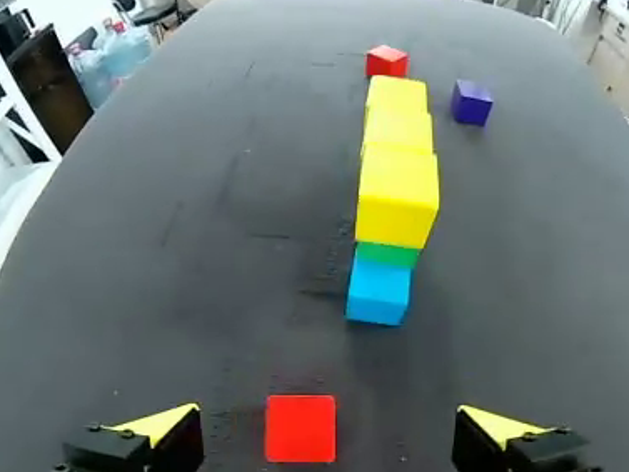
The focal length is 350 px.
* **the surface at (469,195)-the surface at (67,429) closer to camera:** the surface at (67,429)
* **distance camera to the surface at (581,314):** 18.6 centimetres
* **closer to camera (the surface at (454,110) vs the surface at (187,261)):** the surface at (187,261)
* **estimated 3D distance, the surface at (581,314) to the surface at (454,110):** 20.8 centimetres
